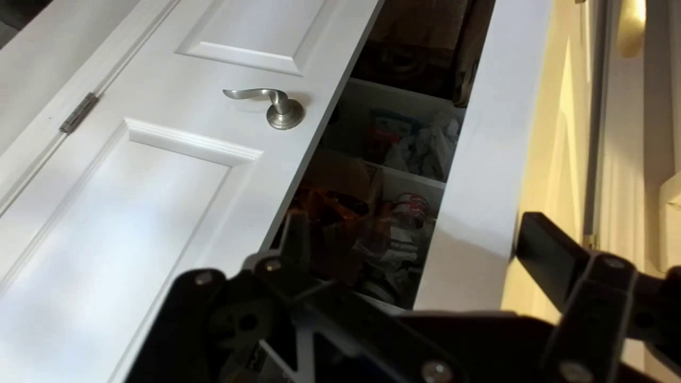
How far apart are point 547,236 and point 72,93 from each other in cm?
91.3

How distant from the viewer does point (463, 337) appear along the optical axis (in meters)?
0.089

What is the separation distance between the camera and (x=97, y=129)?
2.442 ft

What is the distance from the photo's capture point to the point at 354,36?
786 millimetres

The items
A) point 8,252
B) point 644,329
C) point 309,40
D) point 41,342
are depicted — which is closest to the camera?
point 644,329

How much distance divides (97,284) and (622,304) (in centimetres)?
66.6

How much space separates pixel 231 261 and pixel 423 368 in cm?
54.4

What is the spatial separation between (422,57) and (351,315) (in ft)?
4.197

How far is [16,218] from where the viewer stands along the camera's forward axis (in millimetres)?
659

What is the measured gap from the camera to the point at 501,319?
0.096m

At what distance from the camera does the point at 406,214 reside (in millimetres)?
1066

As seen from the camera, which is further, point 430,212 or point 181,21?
point 430,212

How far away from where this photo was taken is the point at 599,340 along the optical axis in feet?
0.261

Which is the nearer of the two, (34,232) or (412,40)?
(34,232)

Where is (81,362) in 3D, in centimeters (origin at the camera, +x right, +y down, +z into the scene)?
(-35.2, 23.0, 52.7)

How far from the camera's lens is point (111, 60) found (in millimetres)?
823

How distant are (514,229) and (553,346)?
0.313 ft

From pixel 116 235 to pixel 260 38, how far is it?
18.96 inches

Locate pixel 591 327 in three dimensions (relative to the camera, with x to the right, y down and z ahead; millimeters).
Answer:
(54, 29, 84)

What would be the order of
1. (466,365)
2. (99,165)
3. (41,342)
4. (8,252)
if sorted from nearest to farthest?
(466,365), (41,342), (8,252), (99,165)

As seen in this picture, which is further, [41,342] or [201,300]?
[41,342]

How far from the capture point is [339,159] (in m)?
0.988

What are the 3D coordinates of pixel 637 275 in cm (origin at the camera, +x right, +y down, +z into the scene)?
(8.6, 2.4, 11.4)
